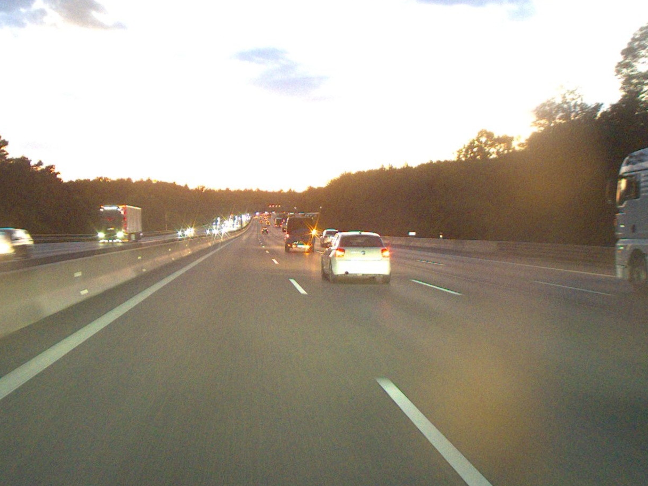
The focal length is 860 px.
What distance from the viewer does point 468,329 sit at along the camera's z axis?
1360 centimetres

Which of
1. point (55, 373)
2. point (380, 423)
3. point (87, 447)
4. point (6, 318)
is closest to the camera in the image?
point (87, 447)

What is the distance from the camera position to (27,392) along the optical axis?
7844 millimetres

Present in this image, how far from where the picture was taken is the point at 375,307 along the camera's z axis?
17.0 metres

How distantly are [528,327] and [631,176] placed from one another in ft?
30.6

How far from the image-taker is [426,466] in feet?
18.7

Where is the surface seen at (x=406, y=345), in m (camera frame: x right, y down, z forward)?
(1.08, 1.29, 11.45)

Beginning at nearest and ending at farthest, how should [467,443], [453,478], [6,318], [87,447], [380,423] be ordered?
[453,478] → [87,447] → [467,443] → [380,423] → [6,318]

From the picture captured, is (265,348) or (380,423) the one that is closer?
(380,423)

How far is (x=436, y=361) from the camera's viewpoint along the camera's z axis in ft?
33.5

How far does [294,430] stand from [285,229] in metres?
55.3

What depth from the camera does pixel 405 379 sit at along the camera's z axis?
892cm

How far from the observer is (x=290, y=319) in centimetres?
1466

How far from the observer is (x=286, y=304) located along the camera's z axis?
17.4 metres

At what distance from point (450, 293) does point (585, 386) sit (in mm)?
12187

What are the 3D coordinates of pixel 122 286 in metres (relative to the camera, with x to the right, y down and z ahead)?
(-5.16, 1.07, 21.83)

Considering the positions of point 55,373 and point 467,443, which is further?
point 55,373

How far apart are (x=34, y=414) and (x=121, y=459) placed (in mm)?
1580

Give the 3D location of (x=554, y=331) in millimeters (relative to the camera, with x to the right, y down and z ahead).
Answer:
(3500, 1276, 13437)

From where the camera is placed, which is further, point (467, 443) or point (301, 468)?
point (467, 443)

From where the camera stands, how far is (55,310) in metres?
14.6

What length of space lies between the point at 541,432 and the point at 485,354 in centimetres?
414

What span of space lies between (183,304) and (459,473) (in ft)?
39.2
